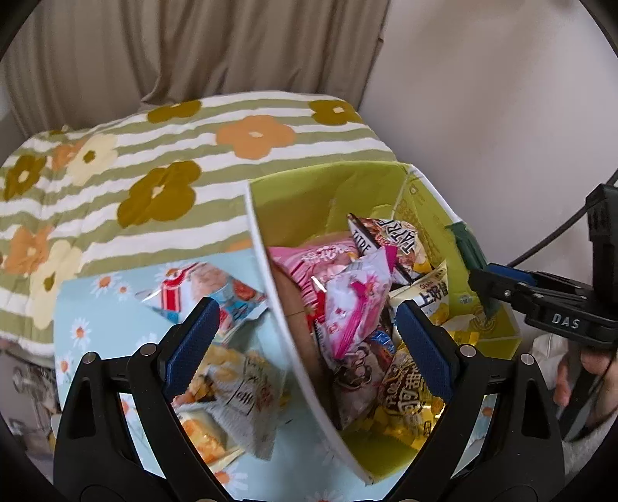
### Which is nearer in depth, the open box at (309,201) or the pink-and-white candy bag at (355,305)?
That would be the pink-and-white candy bag.

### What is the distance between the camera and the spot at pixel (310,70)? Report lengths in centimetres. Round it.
109 cm, roughly.

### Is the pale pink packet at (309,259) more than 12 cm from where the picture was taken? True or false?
true

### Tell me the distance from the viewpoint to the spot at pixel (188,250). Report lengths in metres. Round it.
Depth: 0.52 m.

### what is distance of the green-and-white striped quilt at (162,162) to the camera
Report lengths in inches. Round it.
Approximately 26 in.

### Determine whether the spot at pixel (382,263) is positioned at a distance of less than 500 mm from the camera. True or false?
true

